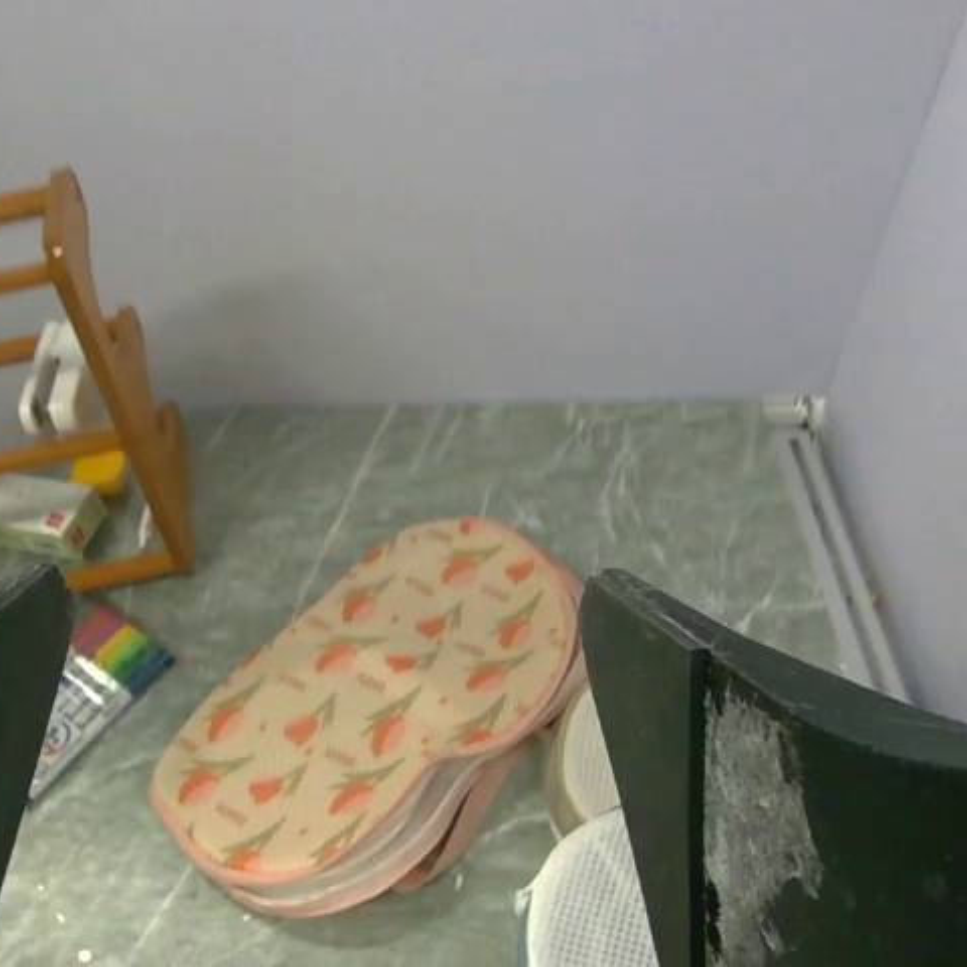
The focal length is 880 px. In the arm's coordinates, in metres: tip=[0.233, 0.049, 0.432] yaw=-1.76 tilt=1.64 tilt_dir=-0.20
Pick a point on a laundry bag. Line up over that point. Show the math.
Laundry bag: at (337, 764)
Where the gripper would land: below the image
Offset right in the image ≈ -0.049 m
Offset up in the image ≈ 0.164 m
Image right, in the arm's axes = (cos(yaw), sin(yaw)) = (cos(-1.76), sin(-1.76)) = (-0.188, -0.982)
Image up, in the arm's axes = (-sin(yaw), cos(yaw)) = (0.982, -0.188)
Move = offset right × image right + offset up × image up = -0.049 × (-0.188, -0.982) + 0.164 × (0.982, -0.188) = (0.170, 0.017) m
Goal = tip + move = (0.233, 0.049) + (0.170, 0.017) = (0.403, 0.066) m
Distance to move = √(0.170² + 0.017²) = 0.171 m
Lined up to begin with (within 0.02 m)? 0.171 ≥ 0.02, so no
